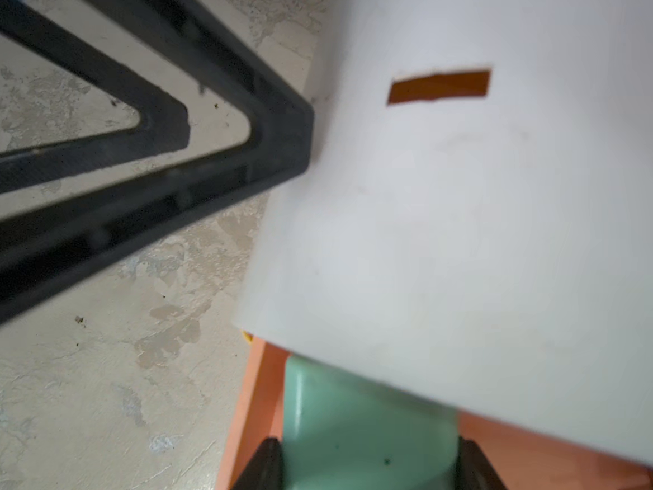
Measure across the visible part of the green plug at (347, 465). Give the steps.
True size ≈ 3.9 cm
Endpoints: (282, 461), (455, 472)
Size in the image = √((455 - 282)² + (472 - 461)²) = 173 px
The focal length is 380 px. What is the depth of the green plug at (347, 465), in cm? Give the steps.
Distance = focal length × true size / size in the image = 380 × 3.9 / 173 = 8.6 cm
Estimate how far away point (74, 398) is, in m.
0.316
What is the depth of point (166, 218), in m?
0.071
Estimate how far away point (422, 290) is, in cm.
6.8
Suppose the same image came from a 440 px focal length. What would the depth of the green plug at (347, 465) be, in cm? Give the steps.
Distance = focal length × true size / size in the image = 440 × 3.9 / 173 = 9.9 cm
